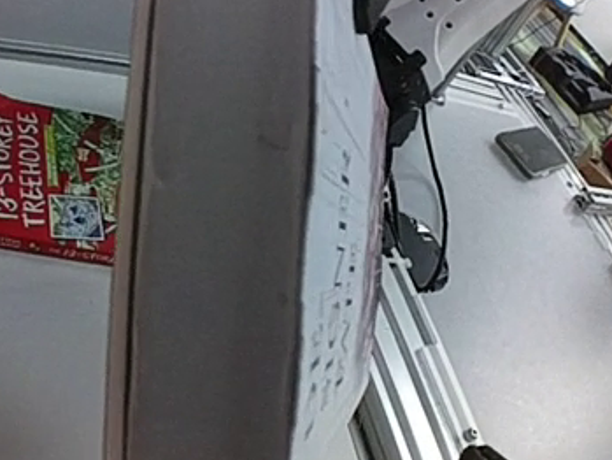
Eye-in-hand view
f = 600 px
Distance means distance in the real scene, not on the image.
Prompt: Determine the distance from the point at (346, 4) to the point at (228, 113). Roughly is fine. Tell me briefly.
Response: Straight line: 65 mm.

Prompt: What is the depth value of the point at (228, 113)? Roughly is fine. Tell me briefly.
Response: Somewhere near 127 mm.

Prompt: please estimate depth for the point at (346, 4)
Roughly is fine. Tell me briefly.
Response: About 168 mm.

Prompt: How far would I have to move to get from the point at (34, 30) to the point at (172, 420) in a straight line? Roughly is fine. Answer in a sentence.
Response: My estimate is 523 mm.

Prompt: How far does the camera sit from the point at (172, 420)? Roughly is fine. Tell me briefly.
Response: Around 128 mm.

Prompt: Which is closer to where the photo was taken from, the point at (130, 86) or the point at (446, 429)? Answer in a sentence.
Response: The point at (130, 86) is nearer the lens.

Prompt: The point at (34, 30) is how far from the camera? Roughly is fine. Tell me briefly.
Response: 527 mm or so.

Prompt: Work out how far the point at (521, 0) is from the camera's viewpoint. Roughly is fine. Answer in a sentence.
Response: Its depth is about 451 mm.

